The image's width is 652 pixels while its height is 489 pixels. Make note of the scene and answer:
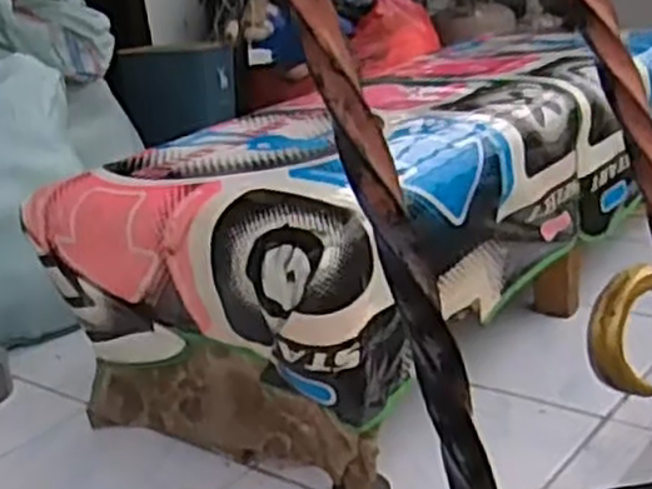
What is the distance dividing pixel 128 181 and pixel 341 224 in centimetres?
31.1

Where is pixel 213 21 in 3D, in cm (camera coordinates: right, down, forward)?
(-29.7, -58.8, 238.2)

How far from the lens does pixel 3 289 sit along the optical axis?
1396mm

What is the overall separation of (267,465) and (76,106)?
1127 millimetres

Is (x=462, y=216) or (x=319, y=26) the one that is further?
(x=462, y=216)

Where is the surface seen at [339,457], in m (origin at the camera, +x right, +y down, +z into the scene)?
(0.014, 0.219, 0.948)

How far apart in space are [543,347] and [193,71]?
49.99 inches

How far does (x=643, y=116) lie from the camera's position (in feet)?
1.095

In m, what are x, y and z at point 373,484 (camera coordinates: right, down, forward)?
(0.050, 0.255, 0.979)

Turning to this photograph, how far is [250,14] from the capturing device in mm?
2350

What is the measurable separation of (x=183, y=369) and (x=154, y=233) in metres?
0.221

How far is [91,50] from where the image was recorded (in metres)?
1.890

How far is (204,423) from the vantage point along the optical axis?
1094 millimetres

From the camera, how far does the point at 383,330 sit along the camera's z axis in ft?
3.041

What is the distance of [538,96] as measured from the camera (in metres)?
1.298

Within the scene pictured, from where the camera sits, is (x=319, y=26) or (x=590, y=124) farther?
(x=590, y=124)

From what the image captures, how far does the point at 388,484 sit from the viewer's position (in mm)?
998

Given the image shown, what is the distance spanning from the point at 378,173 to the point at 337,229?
0.590 metres

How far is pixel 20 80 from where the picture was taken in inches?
57.85

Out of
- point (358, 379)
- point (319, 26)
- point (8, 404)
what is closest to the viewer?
point (319, 26)

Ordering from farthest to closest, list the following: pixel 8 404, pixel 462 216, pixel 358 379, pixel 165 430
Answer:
pixel 8 404 → pixel 165 430 → pixel 462 216 → pixel 358 379

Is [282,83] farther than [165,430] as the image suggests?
Yes

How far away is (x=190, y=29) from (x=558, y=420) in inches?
66.51
